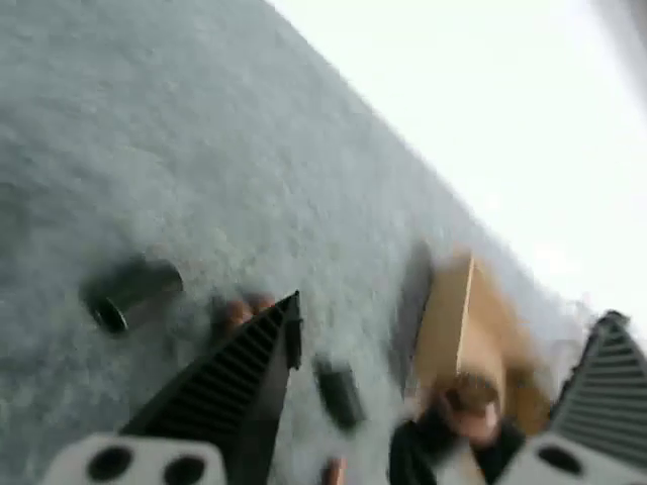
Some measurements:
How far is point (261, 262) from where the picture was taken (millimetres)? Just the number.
251
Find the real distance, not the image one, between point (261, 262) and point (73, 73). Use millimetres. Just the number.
126
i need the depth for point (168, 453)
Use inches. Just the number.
2.9
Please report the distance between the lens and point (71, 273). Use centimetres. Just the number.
17.2
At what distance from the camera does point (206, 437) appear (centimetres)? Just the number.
8.1
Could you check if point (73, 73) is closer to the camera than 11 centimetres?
Nope.
